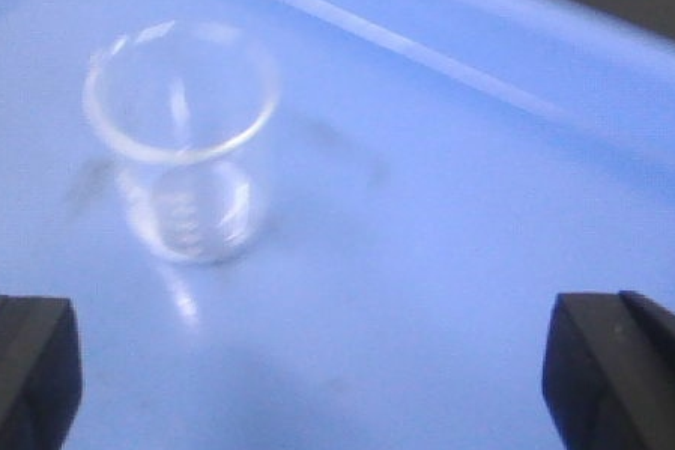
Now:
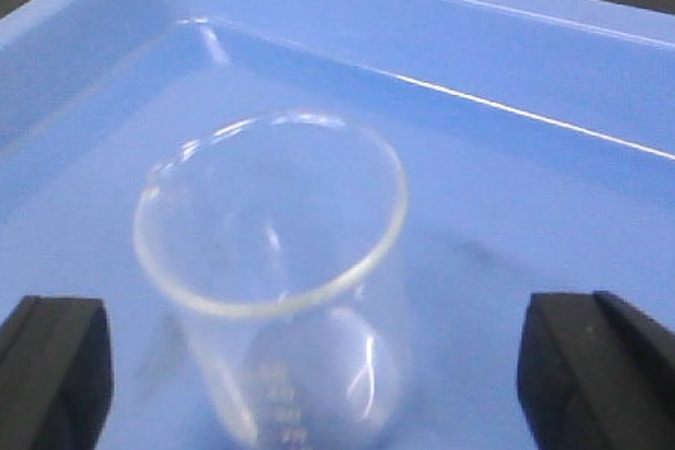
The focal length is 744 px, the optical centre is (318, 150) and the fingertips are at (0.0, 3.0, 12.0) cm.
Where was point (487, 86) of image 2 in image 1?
[344, 0]
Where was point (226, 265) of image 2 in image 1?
[147, 122]
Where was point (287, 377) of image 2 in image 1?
[188, 201]
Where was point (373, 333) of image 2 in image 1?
[248, 179]
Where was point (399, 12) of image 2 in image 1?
out of view
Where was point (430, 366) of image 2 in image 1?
[284, 204]
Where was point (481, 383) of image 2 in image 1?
[319, 218]
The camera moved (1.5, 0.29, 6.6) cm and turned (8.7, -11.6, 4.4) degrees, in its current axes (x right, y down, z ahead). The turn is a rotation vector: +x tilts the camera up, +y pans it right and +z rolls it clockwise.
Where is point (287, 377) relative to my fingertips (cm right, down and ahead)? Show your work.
Same point in image 1: (188, 201)
Lens distortion: small
Without the rotation = (188, 201) rotated by (-8.7, 11.6, -4.4) degrees = (348, 320)
Shift in x = 348 - 287 = 61 px
Pixels from centre = 348 - 318 = 30 px
Depth = (focal length × move right - pixels from centre × move ahead) / shift = (744 × 1.5 - 30 × 6.6) / 61 = (1116 - 198) / 61 = 918 / 61 = 15.0 cm
Right of the camera = (x - centre x) × depth / focal length = (287 - 318) × 15.0 / 744 = -0.6 cm
Down from the camera = (y - centre y) × depth / focal length = (377 - 150) × 15.0 / 744 = 4.6 cm
From the fingertips = (right, down, depth) - fingertips = (-0.6, 4.6, 15.0) - (0.0, 3.0, 12.0) = (-0.6, 1.6, 3.0) cm
Between the fingers? no
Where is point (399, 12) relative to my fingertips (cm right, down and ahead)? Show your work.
Same point in image 1: out of view, so can't triangulate
Estimated depth ≈ 23.6 cm
Right of the camera = (x - centre x) × depth / focal length = (399 - 318) × 23.6 / 744 = 2.6 cm
Down from the camera = (y - centre y) × depth / focal length = (12 - 150) × 23.6 / 744 = -4.4 cm
From the fingertips = (right, down, depth) - fingertips = (2.6, -4.4, 23.6) - (0.0, 3.0, 12.0) = (2.6, -7.4, 11.6) cm
Between the fingers? no
